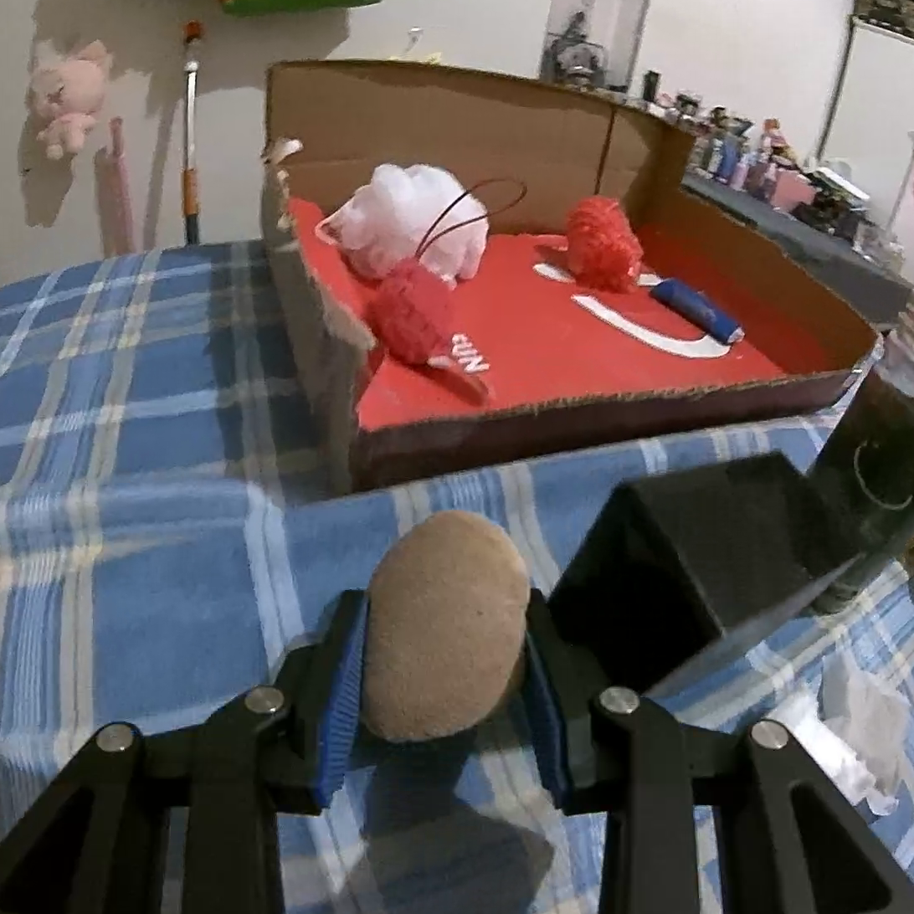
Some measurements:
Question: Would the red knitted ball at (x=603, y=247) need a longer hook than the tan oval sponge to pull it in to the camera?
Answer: Yes

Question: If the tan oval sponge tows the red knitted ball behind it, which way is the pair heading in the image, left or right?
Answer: Left

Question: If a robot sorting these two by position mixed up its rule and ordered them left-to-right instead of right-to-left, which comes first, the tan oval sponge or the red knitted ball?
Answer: The tan oval sponge

